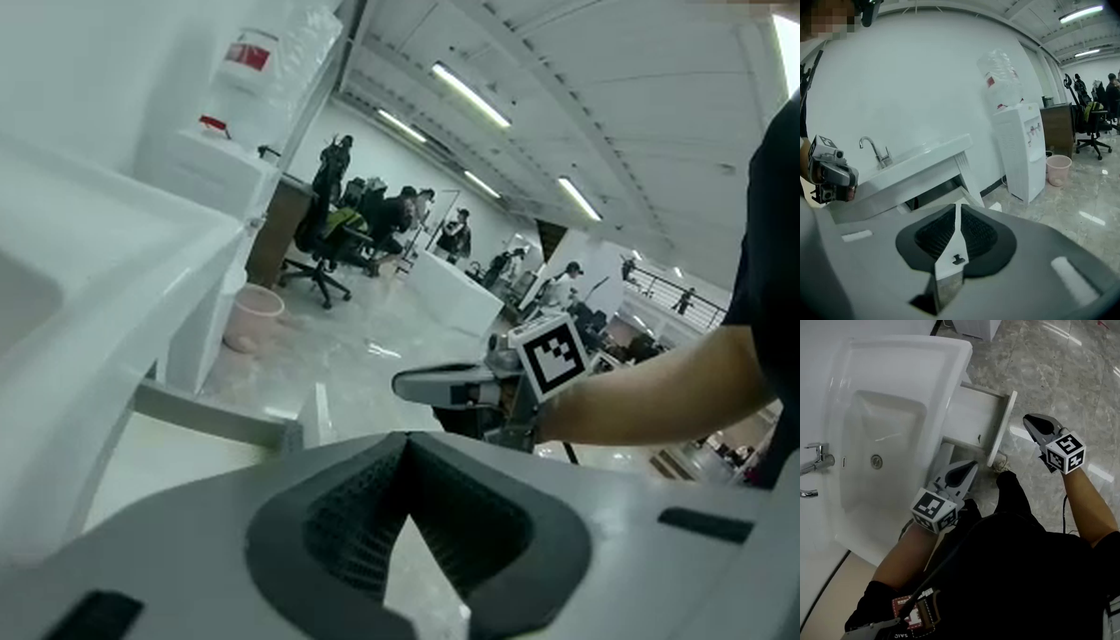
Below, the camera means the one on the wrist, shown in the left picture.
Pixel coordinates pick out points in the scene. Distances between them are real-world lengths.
Compute the norm of the vector from the spot at x=302, y=442 to the spot at x=261, y=175.
Looks like 0.66 metres.
Work out how far the spot at x=493, y=73 is from the camera's viewpoint.
Close to 2.60 metres.
If I'm looking through this camera, how far away is the spot at x=578, y=210?
About 4.92 metres from the camera.
At what distance from the camera does the drawer seen at x=229, y=417 appear?
0.36 metres or so.
Please compare the spot at x=302, y=442 and the spot at x=580, y=71 and say which is nearer to the camera.
That would be the spot at x=302, y=442.
How far apart are the drawer seen at x=229, y=417 and the spot at x=580, y=71 in real space, point to point?
3.39 metres or so.
Give me the range from the camera to the spot at x=428, y=239.
Maybe 5.13 metres.
